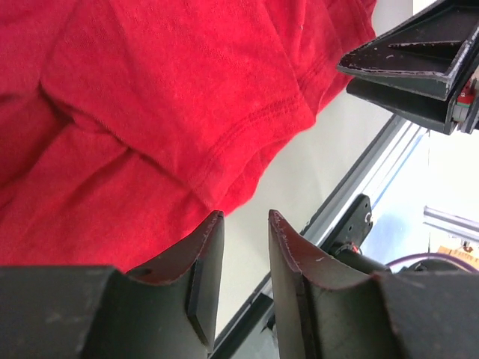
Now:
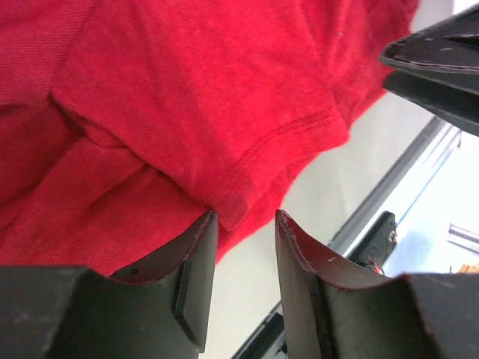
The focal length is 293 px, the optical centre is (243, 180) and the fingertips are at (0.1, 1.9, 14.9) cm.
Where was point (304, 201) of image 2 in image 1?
[280, 184]
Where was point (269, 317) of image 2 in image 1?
[254, 296]
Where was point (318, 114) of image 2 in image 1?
[285, 100]
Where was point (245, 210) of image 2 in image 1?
[223, 190]
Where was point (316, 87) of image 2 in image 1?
[282, 76]
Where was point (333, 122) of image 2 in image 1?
[299, 108]
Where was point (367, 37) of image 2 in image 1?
[329, 30]
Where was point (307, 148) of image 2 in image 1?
[277, 132]
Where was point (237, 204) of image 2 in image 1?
[216, 185]
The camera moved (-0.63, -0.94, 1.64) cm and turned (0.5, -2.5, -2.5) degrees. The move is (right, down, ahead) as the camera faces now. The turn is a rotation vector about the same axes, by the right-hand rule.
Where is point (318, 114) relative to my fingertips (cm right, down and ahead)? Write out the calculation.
In image 1: (285, 100)
Lens distortion: small
Without the rotation = (285, 100) rotated by (-0.5, 2.5, 2.5) degrees = (301, 104)
Shift in x = 301 - 318 = -17 px
Pixels from centre = 301 - 243 = 58 px
Depth = (focal length × move right - pixels from centre × move ahead) / shift = (293 × (-0.63) - 58 × 1.64) / (-17) = (-184.59 - 95.12) / (-17) = -279.71 / (-17) = 16.5 cm
Right of the camera = (x - centre x) × depth / focal length = (318 - 243) × 16.5 / 293 = 4.2 cm
Down from the camera = (y - centre y) × depth / focal length = (114 - 180) × 16.5 / 293 = -3.7 cm
Offset = (right, down, depth) - fingertips = (4.2, -3.7, 16.5) - (0.1, 1.9, 14.9) = (4.1, -5.6, 1.6) cm
Between the fingers? no
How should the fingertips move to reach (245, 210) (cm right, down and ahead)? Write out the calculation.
In image 1: (223, 190)
Lens distortion: small
Without the rotation = (223, 190) rotated by (-0.5, 2.5, 2.5) degrees = (235, 192)
Shift in y = 192 - 210 = -18 px
Pixels from centre = 192 - 180 = 12 px
Depth = (focal length × move down - pixels from centre × move ahead) / shift = (293 × (-0.94) - 12 × 1.64) / (-18) = (-275.42 - 19.68) / (-18) = -295.1 / (-18) = 16.4 cm
Right of the camera = (x - centre x) × depth / focal length = (245 - 243) × 16.4 / 293 = 0.1 cm
Down from the camera = (y - centre y) × depth / focal length = (210 - 180) × 16.4 / 293 = 1.7 cm
Offset = (right, down, depth) - fingertips = (0.1, 1.7, 16.4) - (0.1, 1.9, 14.9) = (0.0, -0.2, 1.5) cm
Between the fingers? maybe
